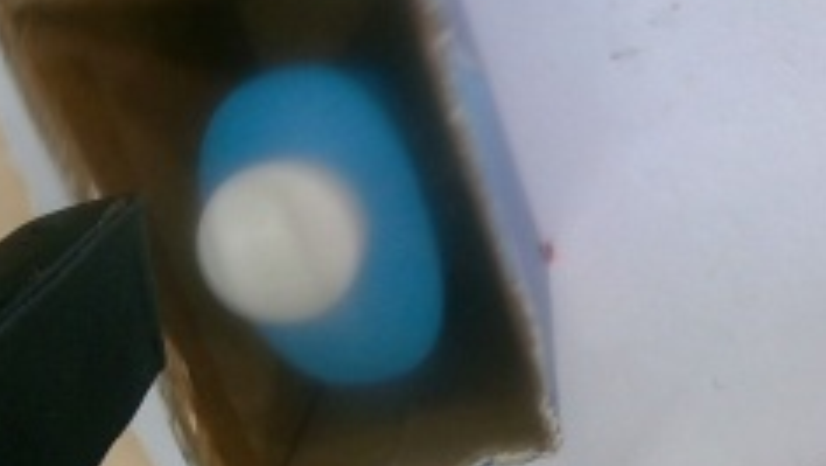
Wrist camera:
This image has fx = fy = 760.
Please say whether the white cap at (278, 240) is narrow enough for gripper fingers that open to 7 centimetres. Reply YES or NO.
Answer: YES
Right or left? Which way must the white cap at (278, 240) be moved for it to appear horizontally centred in the photo?
Answer: right
